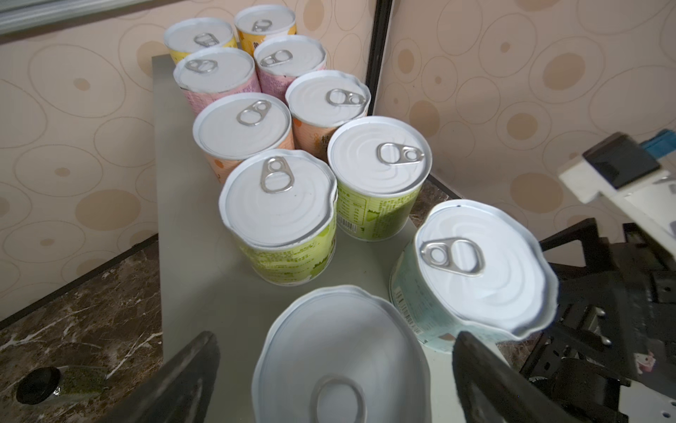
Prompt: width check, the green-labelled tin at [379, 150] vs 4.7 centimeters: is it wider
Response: yes

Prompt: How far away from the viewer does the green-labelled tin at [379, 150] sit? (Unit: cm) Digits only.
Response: 17.4

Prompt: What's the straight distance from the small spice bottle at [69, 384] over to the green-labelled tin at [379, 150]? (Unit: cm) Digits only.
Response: 56.9

